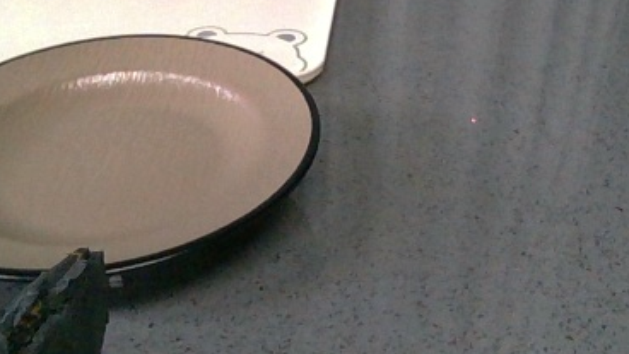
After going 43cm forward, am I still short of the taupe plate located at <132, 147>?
No

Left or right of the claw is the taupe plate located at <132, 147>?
Left

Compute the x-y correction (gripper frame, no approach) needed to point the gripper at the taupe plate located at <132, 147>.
11.3cm left / 14.0cm down

